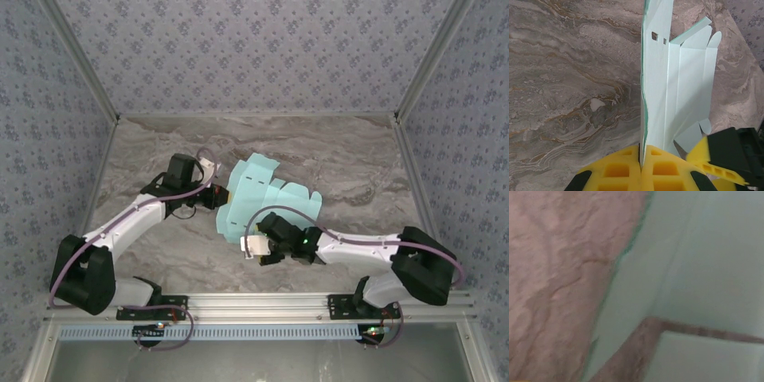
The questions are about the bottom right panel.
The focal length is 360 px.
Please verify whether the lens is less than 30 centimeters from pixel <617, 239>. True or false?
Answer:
True
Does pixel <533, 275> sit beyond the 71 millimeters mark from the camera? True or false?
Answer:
True
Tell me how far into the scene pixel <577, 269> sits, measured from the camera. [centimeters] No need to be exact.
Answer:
14
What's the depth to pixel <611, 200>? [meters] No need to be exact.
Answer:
0.14
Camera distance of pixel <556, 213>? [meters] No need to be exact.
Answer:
0.13
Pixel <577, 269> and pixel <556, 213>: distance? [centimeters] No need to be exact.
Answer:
2
